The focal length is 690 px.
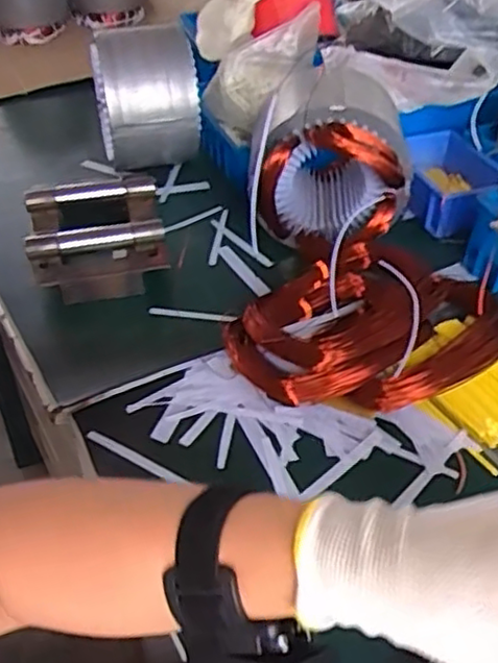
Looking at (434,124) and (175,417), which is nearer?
(175,417)

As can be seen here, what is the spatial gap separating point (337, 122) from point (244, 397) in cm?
26.5

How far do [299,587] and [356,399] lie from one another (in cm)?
33.0

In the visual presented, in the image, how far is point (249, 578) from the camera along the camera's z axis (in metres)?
0.272

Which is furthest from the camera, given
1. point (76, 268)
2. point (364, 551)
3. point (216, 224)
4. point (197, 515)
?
point (216, 224)

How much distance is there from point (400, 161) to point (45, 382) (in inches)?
15.14

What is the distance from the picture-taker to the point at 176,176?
2.840 ft

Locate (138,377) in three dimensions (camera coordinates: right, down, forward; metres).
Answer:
(-0.096, 0.040, 0.588)

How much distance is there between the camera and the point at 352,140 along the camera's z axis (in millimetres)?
634

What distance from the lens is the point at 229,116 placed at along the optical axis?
0.879 m

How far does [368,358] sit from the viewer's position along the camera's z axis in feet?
1.892

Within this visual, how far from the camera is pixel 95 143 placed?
3.063 ft

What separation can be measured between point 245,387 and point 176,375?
2.42 inches

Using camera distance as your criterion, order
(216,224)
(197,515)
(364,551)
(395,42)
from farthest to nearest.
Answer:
(395,42), (216,224), (197,515), (364,551)

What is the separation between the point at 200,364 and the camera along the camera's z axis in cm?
60.4

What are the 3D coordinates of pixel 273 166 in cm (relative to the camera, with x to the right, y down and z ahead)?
(2.2, -15.5, 65.4)

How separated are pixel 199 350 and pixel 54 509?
0.294 m

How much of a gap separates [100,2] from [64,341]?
874mm

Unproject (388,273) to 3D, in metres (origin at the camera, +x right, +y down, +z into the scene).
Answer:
(0.125, -0.051, 0.624)

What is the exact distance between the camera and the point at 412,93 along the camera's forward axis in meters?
0.788

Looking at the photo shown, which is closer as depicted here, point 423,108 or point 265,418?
point 265,418

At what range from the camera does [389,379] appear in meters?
0.577
